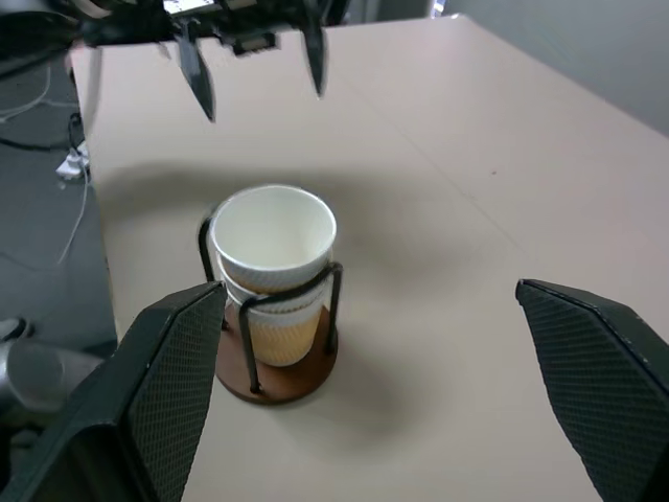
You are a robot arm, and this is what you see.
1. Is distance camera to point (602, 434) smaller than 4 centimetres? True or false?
False
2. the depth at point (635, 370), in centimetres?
Roughly 6 centimetres
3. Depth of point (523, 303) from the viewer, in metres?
Roughly 0.10 metres
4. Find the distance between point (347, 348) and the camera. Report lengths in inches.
Roughly 13 inches
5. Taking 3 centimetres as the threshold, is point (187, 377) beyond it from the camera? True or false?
True
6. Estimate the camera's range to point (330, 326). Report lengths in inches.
Roughly 12 inches
